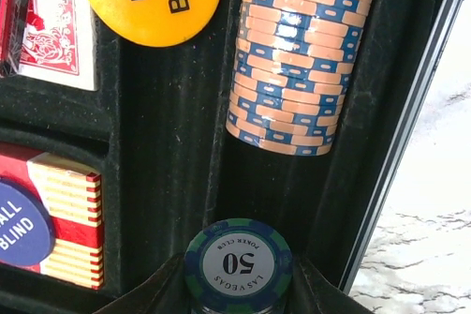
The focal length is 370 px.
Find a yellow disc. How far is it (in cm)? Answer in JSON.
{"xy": [154, 16], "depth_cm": 13.0}
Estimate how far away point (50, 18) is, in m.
0.134
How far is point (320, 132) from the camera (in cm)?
12.0
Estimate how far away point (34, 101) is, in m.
0.169
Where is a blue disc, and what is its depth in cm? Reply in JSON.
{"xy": [7, 220], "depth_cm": 17.5}
